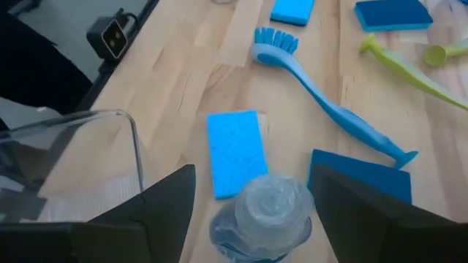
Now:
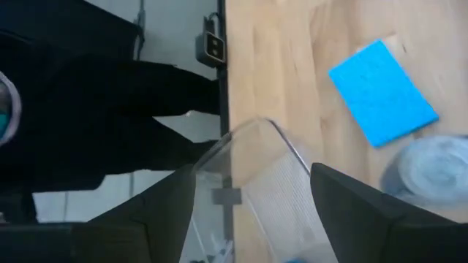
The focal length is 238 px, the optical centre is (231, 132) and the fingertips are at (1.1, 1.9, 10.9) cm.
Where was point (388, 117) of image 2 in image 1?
[237, 174]
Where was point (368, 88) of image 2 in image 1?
[233, 142]
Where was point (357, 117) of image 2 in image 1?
[213, 164]
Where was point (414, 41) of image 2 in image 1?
[276, 125]
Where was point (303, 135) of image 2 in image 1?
[158, 162]
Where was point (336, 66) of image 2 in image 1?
[215, 114]
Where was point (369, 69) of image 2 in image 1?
[238, 128]
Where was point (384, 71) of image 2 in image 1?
[248, 135]
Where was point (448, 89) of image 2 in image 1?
[284, 171]
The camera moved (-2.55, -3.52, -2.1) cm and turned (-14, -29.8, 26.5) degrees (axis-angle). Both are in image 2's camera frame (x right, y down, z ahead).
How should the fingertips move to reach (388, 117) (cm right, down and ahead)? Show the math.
In image 1: (237, 174)
Lens distortion: small
With the camera's turn undone = (237, 174) rotated by (14, 29.8, -26.5) degrees = (378, 78)
Parallax in y = 78 - 117 = -39 px
Pixels from centre = 78 - 132 = -54 px
Depth = (focal length × move down - pixels from centre × move ahead) / parallax = (238 × (-3.52) - (-54) × (-2.1)) / (-39) = (-837.76 - 113.4) / (-39) = -951.16 / (-39) = 24.4 cm
Right of the camera ≈ 16.3 cm
Down from the camera ≈ -1.6 cm
Offset = (right, down, depth) - fingertips = (16.3, -1.6, 24.4) - (1.1, 1.9, 10.9) = (15.2, -3.5, 13.5) cm
Between the fingers? no
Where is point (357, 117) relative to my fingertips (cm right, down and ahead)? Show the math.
In image 1: (213, 164)
Lens distortion: small
With the camera's turn undone = (213, 164) rotated by (14, 29.8, -26.5) degrees = (344, 81)
Parallax in y = 81 - 117 = -36 px
Pixels from centre = 81 - 132 = -51 px
Depth = (focal length × move down - pixels from centre × move ahead) / parallax = (238 × (-3.52) - (-51) × (-2.1)) / (-36) = (-837.76 - 107.1) / (-36) = -944.86 / (-36) = 26.2 cm
Right of the camera = (x - centre x) × depth / focal length = (357 - 231) × 26.2 / 238 = 13.9 cm
Down from the camera = (y - centre y) × depth / focal length = (117 - 132) × 26.2 / 238 = -1.7 cm
Offset = (right, down, depth) - fingertips = (13.9, -1.7, 26.2) - (1.1, 1.9, 10.9) = (12.8, -3.6, 15.3) cm
Between the fingers? no
